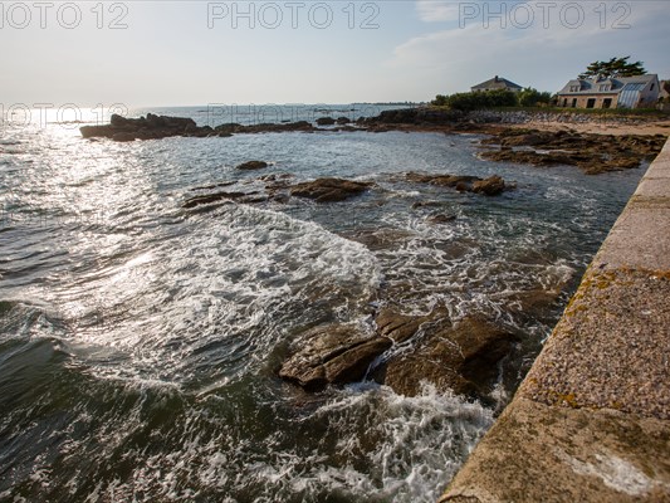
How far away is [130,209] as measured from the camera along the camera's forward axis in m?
15.3

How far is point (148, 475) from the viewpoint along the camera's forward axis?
4.01 m

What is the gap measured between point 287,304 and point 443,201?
10082mm

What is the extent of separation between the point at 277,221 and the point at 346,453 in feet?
32.1

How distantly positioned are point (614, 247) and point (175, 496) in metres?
5.85

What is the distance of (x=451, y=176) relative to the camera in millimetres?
18397

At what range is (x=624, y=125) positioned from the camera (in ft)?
142

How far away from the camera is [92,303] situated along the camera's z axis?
7581 mm

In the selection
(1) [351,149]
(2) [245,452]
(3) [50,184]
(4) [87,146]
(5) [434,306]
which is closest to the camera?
(2) [245,452]

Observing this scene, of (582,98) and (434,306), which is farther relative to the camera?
(582,98)

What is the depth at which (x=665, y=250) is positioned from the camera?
12.7 ft

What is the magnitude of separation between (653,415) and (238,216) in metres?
13.4

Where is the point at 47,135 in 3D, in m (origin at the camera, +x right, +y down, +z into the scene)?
(-56.47, -22.81, 66.44)

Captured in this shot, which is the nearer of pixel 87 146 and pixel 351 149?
pixel 351 149

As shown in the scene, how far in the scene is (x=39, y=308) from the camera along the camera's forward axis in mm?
7318

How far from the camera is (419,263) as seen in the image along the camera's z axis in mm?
9054

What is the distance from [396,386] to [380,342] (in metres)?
0.88

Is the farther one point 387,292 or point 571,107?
point 571,107

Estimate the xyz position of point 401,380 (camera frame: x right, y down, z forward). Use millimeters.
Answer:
(1005, 1948, 5198)

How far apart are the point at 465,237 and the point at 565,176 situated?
43.4 ft

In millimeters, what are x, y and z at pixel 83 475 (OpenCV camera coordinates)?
(-2977, 2654, 4016)

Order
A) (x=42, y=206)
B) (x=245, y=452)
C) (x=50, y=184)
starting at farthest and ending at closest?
(x=50, y=184) → (x=42, y=206) → (x=245, y=452)

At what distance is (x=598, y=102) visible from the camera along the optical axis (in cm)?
5809
